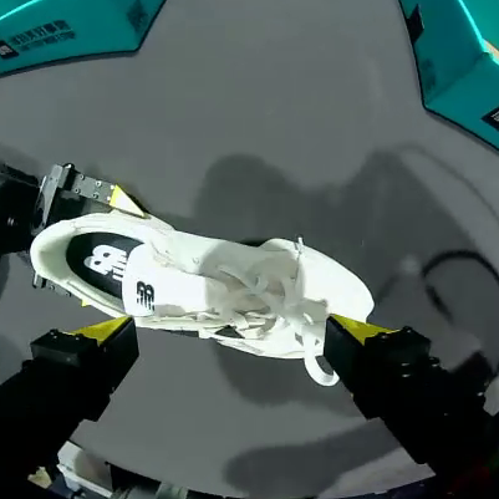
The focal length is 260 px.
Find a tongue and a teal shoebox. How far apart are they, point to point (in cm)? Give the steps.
Tongue: at (157, 290), depth ≈ 16.9 cm
Teal shoebox: at (91, 29), depth ≈ 23.6 cm
Difference in the image plane ≈ 32.8 cm
Depth difference = 23.6 − 16.9 = 6.7 cm
Distance = √(difference in the image plane² + depth difference²) = √(32.8² + 6.7²) = 33.5 cm
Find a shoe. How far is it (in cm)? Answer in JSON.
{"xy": [265, 299], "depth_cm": 17.5}
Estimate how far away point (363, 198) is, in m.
0.257
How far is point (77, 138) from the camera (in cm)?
28.8
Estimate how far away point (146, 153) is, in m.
0.278
